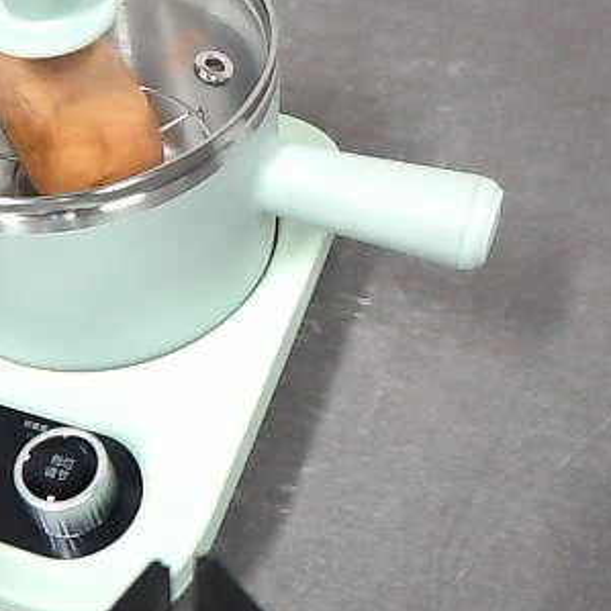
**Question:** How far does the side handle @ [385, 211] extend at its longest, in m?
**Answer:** 0.083 m end to end.

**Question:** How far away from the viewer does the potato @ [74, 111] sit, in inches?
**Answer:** It's about 12.9 in away.

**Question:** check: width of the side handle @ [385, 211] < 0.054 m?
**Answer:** yep

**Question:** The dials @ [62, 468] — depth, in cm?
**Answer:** Somewhere near 31.4 cm.

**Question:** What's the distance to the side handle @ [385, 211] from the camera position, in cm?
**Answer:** The side handle @ [385, 211] sits about 31.8 cm away.

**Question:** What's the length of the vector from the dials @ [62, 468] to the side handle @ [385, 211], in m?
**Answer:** Straight line: 0.142 m.

